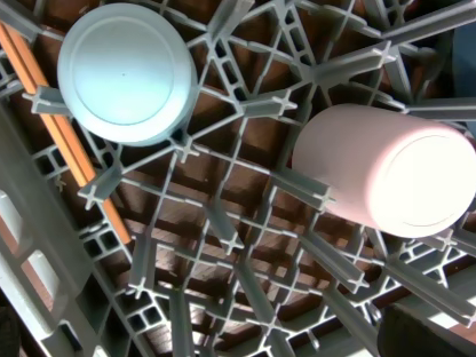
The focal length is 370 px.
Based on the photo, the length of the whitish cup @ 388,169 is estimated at 10.0 centimetres.
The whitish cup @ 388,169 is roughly 6.0 centimetres across.
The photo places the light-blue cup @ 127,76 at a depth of 15.5 centimetres.
